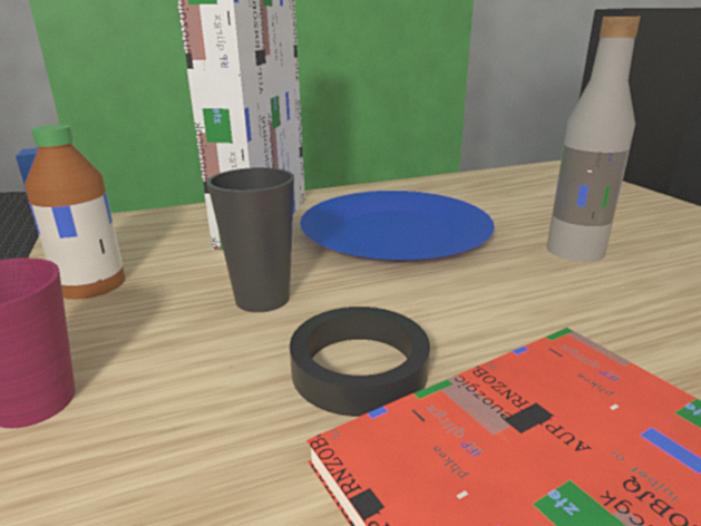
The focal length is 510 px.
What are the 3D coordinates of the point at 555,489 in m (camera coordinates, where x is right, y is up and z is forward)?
(0.102, -0.113, 0.254)

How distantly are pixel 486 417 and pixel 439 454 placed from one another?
0.043 metres

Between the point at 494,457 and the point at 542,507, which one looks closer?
the point at 542,507

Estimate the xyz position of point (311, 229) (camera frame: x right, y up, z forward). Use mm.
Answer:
(-45, 39, 585)

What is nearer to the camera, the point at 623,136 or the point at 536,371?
the point at 536,371

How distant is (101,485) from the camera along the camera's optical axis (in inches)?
11.03

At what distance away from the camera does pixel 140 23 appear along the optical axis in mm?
897

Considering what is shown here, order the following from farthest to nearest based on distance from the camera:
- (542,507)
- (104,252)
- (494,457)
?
1. (104,252)
2. (494,457)
3. (542,507)

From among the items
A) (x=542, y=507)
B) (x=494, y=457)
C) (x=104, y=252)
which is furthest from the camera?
(x=104, y=252)

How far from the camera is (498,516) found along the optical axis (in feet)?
0.790

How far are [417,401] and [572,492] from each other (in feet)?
0.315

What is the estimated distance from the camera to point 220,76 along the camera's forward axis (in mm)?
484

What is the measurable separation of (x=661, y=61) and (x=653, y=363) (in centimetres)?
220.4

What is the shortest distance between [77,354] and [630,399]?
1.285ft

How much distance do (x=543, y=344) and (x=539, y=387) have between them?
0.165 ft

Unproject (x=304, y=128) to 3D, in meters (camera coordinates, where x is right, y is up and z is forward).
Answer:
(-0.097, 0.285, 1.075)

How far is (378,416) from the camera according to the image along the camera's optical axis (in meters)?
0.302

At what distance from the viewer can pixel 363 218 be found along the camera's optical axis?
64.3cm

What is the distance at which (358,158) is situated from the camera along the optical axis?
114.6 centimetres

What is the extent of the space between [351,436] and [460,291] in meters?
0.227

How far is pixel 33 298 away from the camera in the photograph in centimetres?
29.2

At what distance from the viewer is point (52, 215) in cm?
43.5

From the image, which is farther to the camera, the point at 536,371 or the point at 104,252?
the point at 104,252
